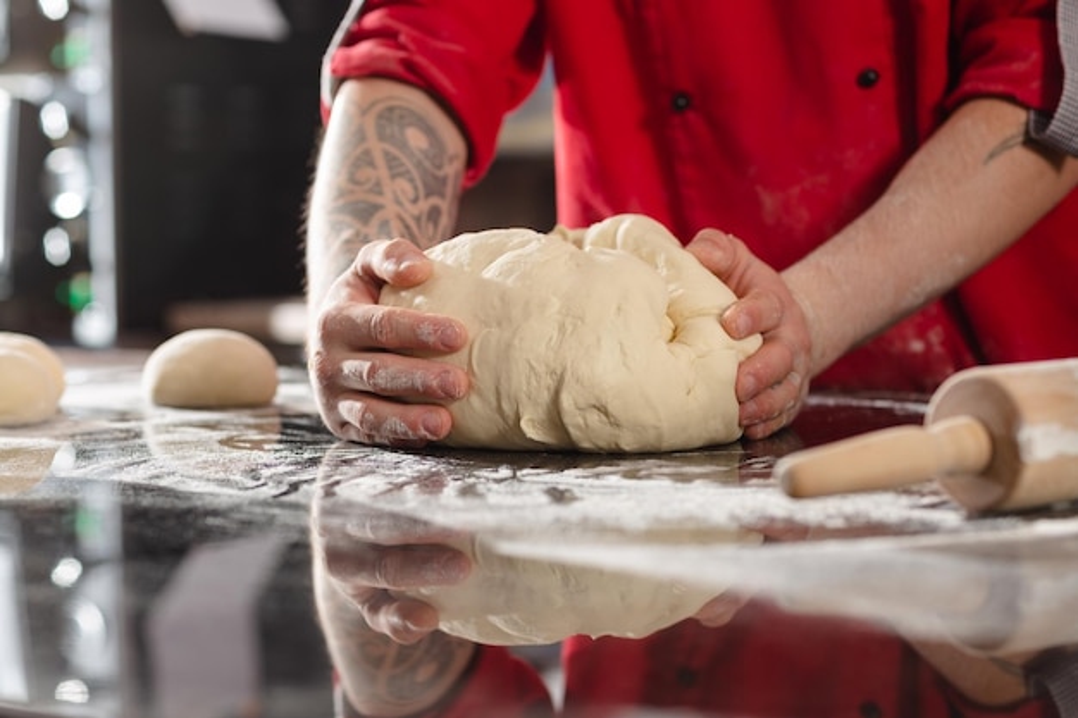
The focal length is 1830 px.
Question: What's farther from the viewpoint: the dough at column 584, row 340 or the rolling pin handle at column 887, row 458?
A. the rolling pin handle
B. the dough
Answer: B

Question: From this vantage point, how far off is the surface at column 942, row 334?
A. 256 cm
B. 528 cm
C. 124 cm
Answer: C

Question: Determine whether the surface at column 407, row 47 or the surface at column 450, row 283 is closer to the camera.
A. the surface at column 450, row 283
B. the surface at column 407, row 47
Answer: A

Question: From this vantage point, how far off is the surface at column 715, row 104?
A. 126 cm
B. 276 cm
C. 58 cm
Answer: A

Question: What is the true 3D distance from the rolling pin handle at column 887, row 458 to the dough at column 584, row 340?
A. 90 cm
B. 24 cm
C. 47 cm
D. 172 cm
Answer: B

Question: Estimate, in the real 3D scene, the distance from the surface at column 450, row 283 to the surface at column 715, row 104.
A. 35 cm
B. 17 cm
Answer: A

